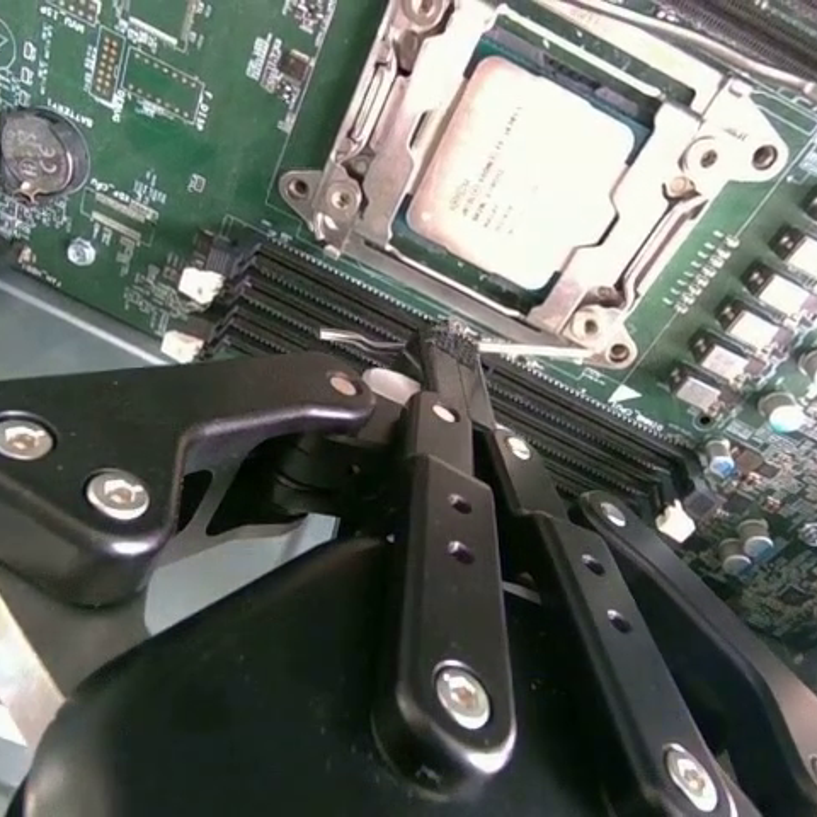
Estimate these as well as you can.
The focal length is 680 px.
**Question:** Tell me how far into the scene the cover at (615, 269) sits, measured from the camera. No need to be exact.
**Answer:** around 16 centimetres

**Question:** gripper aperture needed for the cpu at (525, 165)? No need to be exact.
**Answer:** around 4 centimetres

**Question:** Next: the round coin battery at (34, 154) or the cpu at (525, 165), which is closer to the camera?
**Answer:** the cpu

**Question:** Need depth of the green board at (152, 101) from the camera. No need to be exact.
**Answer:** around 17 centimetres

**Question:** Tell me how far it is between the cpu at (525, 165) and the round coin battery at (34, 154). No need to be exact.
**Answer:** around 13 centimetres

